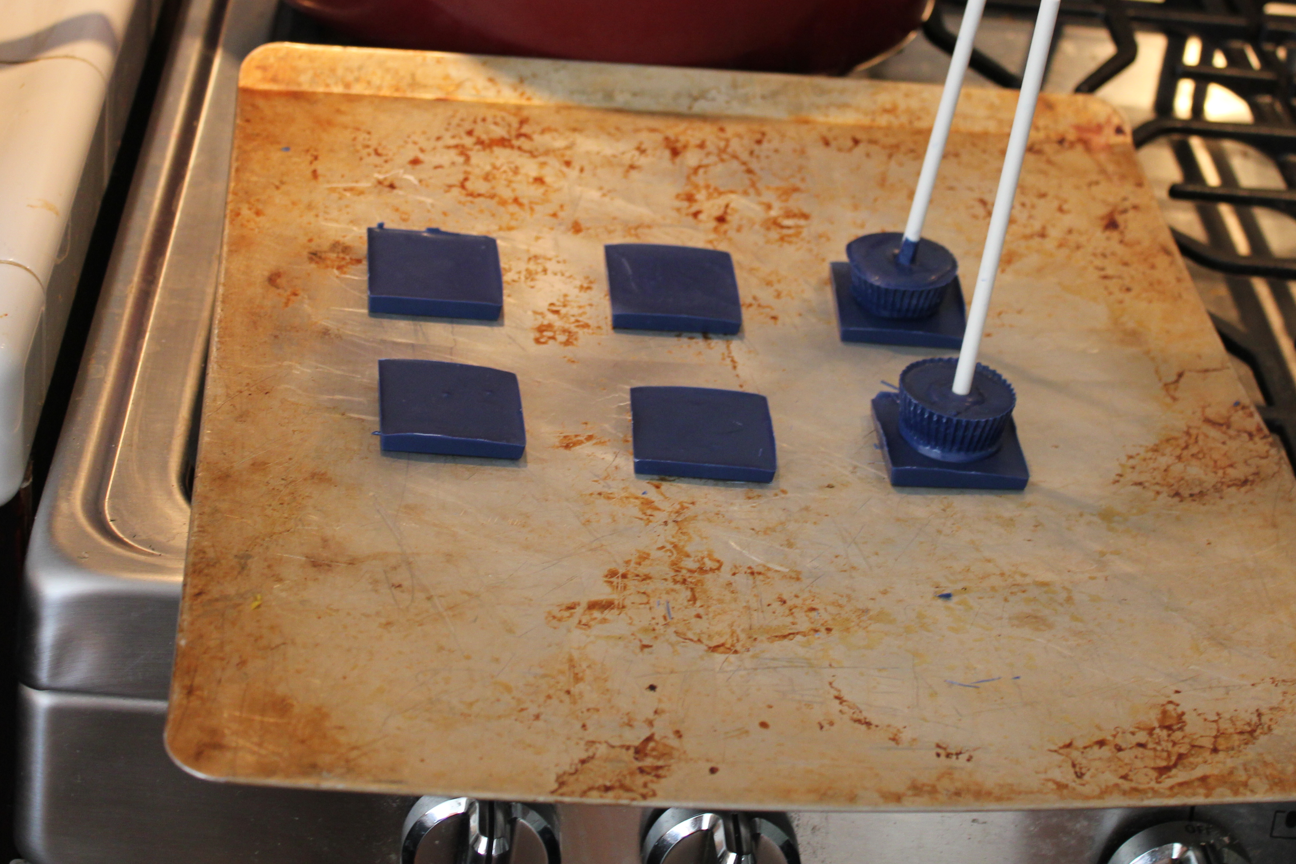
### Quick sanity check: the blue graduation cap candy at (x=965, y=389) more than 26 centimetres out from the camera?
yes

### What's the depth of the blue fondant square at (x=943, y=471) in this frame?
Close to 61 centimetres.

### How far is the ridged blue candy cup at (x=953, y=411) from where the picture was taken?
The camera is 60 centimetres from the ridged blue candy cup at (x=953, y=411).

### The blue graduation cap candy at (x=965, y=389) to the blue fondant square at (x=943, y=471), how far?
About 2 centimetres, straight-line.

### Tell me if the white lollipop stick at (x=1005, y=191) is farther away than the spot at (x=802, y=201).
no

